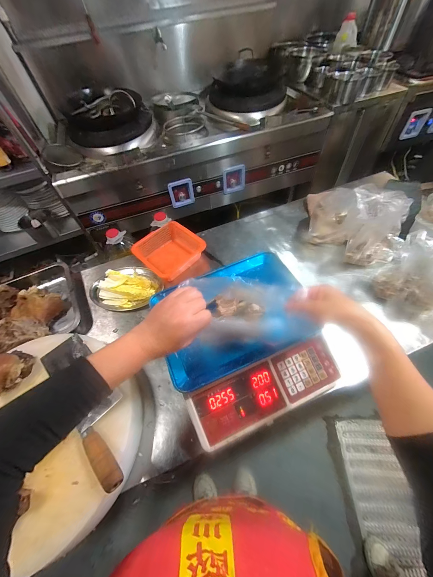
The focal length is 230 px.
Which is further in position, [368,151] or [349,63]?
[368,151]

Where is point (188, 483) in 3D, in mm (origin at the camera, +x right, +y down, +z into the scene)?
(-127, 884, 1037)

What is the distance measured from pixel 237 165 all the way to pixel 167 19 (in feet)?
3.694

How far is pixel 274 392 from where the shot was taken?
0.453m

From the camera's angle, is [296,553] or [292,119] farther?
[292,119]

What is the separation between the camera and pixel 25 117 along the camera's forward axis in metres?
1.290

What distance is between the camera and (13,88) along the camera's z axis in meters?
1.199

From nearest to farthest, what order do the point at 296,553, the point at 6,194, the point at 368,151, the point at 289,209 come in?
the point at 296,553
the point at 289,209
the point at 6,194
the point at 368,151

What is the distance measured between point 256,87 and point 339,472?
2.182 m

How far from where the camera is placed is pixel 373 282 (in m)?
0.632

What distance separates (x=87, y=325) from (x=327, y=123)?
5.292ft

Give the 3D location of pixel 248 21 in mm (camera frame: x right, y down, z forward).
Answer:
(207, -1745, 1495)

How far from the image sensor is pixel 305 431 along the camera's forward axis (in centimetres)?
112.1

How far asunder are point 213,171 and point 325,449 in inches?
62.27

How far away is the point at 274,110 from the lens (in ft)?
4.840

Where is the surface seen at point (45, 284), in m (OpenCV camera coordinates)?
(-0.526, -0.011, 0.706)

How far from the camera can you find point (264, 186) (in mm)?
1721

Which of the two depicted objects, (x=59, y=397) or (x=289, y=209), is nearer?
(x=59, y=397)

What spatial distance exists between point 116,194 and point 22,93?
737mm

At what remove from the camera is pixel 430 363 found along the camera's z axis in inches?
64.75

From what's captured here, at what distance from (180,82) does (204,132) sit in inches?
36.63

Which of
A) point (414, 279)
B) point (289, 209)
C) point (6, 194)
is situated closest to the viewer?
point (414, 279)

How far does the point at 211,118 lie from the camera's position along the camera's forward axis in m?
1.509
